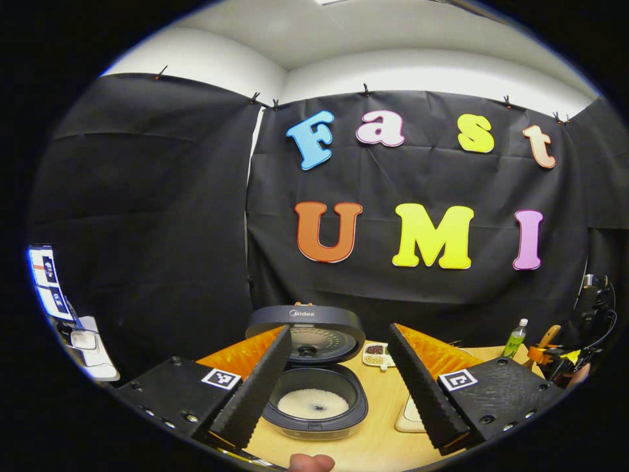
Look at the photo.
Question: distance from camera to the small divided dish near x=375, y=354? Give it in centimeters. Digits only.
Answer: 56.5

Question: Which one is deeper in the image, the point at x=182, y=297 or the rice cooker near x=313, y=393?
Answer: point at x=182, y=297

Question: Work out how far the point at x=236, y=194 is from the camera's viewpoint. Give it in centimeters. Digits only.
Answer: 98.8

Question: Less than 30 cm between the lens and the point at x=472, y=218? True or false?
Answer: False

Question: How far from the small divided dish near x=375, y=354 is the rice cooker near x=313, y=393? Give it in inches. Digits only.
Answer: 11.4

